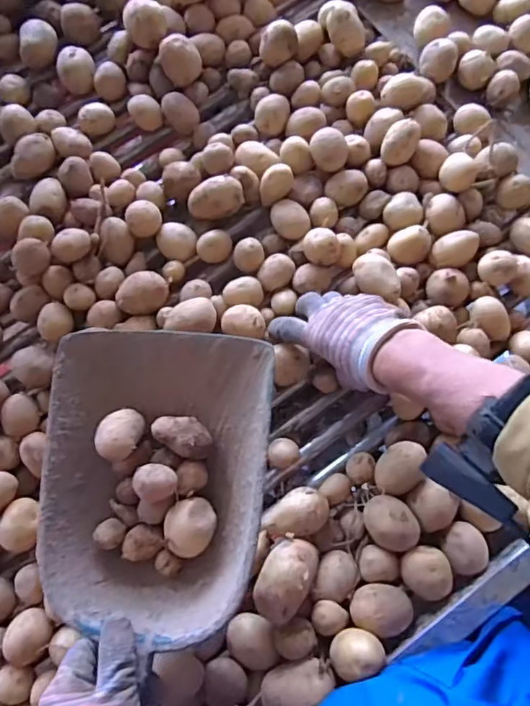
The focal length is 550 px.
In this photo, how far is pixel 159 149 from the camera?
655 mm

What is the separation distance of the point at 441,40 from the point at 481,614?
599 mm

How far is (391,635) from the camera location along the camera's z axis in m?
0.465

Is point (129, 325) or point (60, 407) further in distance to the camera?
point (129, 325)

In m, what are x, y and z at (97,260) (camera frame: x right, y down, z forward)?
(-0.181, -0.100, 0.595)

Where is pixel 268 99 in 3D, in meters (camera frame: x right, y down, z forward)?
(0.004, -0.285, 0.620)

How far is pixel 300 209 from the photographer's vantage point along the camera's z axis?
23.23 inches

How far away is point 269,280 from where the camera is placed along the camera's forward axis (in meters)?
0.582

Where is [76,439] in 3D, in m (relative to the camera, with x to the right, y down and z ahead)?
(-0.159, 0.073, 0.463)

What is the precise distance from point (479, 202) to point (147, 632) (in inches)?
20.56

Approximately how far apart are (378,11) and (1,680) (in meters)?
0.826

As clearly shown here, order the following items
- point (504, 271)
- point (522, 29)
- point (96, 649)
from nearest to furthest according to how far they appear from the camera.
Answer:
point (96, 649), point (504, 271), point (522, 29)

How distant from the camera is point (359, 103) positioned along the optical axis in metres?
0.625

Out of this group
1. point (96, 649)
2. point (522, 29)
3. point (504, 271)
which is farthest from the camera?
point (522, 29)

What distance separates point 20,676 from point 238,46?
701 mm

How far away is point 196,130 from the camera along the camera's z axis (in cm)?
63.9

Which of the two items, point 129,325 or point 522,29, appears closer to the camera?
point 129,325

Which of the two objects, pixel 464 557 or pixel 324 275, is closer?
pixel 464 557

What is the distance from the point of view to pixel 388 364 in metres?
0.443

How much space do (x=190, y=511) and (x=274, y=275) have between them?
0.262m

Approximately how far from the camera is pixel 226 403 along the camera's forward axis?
46.1 centimetres

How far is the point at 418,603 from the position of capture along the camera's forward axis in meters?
0.513

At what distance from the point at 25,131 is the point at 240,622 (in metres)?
0.573
